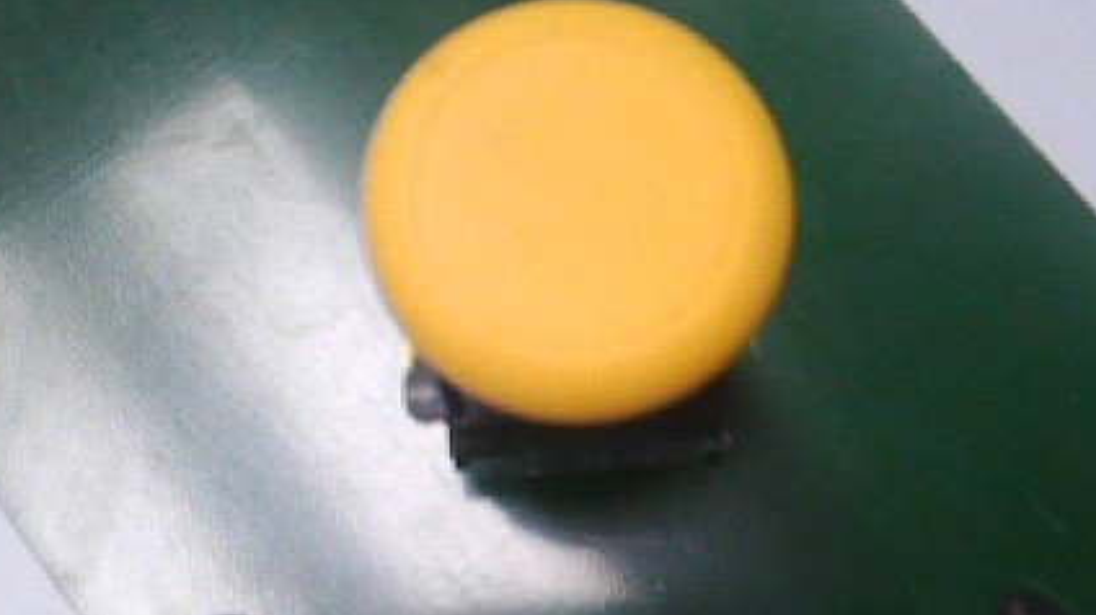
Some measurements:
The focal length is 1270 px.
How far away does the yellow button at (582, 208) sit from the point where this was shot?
10.8 cm
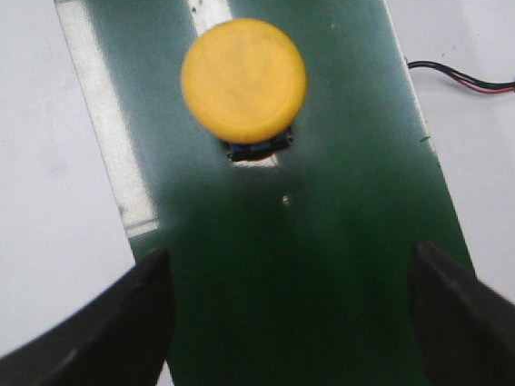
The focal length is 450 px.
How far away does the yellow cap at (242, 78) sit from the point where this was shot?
14.0 cm
